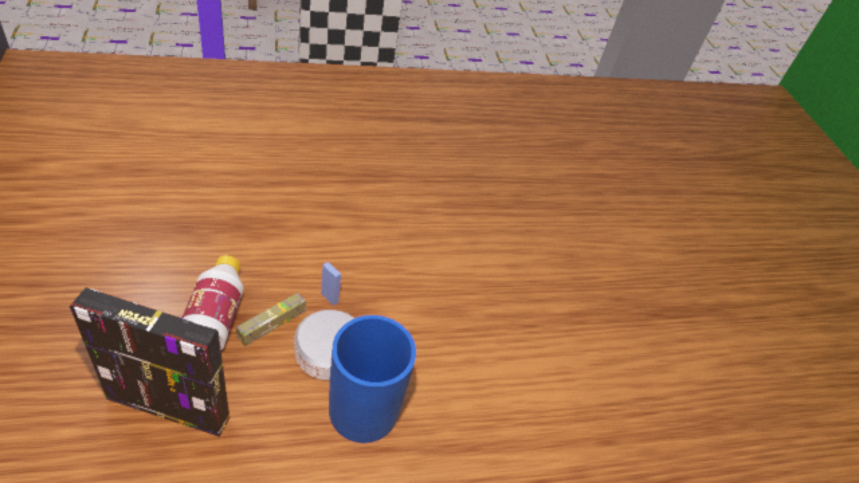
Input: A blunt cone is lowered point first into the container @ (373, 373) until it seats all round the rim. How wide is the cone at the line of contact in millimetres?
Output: 77 mm
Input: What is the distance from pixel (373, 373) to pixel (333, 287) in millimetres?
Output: 129 mm
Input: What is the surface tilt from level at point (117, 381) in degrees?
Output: 90°
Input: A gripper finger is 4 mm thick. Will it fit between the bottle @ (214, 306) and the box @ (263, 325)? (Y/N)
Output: Y
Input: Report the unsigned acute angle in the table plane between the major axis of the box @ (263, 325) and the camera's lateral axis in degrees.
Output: 43°
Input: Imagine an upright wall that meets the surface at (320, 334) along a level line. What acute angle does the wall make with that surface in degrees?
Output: 90°
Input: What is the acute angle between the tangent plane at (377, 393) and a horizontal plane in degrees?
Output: 90°
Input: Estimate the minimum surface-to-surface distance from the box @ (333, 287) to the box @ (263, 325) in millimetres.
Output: 33 mm
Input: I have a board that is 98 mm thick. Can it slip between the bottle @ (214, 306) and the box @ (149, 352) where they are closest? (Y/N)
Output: N
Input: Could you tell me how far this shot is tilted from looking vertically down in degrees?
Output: 44°
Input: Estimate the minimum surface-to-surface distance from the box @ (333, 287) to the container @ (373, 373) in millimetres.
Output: 113 mm
